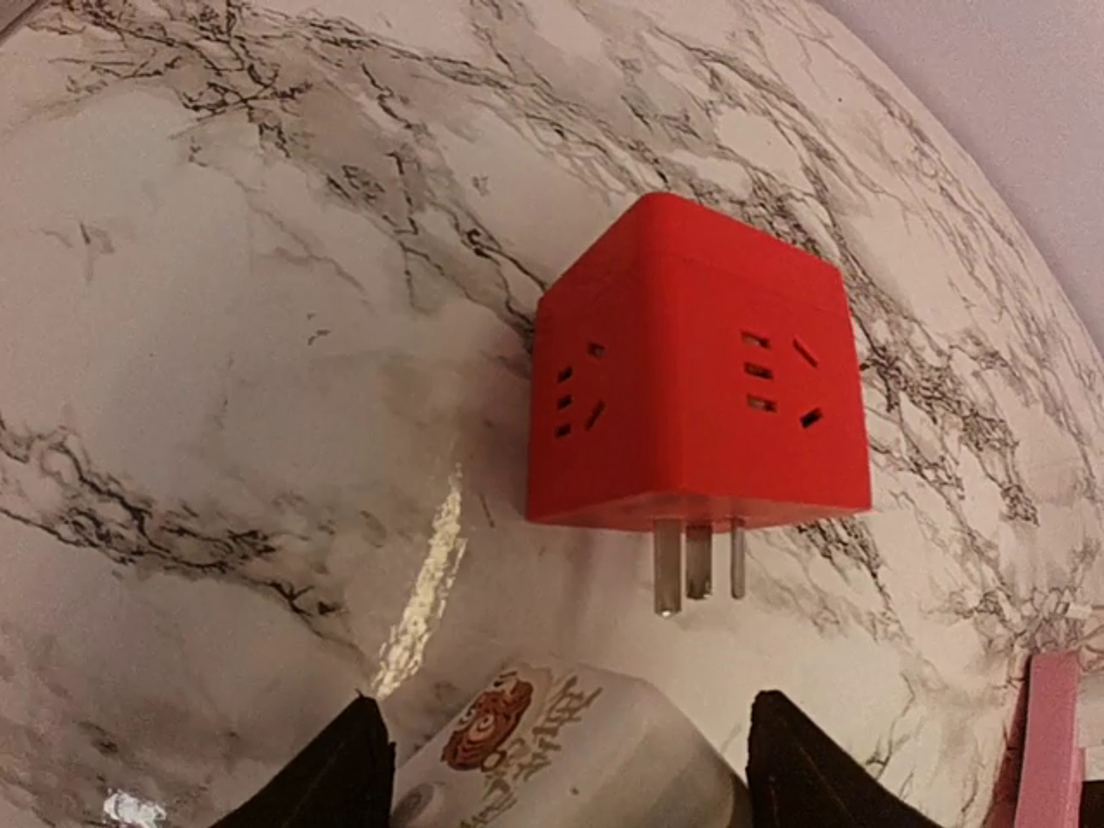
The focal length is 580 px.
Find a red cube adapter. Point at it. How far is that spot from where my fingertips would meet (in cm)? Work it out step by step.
Where the fingertips would meet: pixel (568, 729), depth: about 9.3 cm
Red cube adapter: pixel (690, 382), depth: about 9.7 cm
Ahead = object depth - fingertip depth = 9.7 - 9.3 = 0.4 cm
Right of the fingertips: about 2.1 cm
Down from the fingertips: about -6.0 cm
Distance = sqrt(ahead^2 + right^2 + down^2) = sqrt(0.4^2 + 2.1^2 + (-6.0)^2) = 6.4 cm
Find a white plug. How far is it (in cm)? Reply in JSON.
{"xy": [552, 761], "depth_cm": 8.2}
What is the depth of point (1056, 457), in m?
0.327
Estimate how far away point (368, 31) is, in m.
0.155
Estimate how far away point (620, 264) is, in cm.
11.1
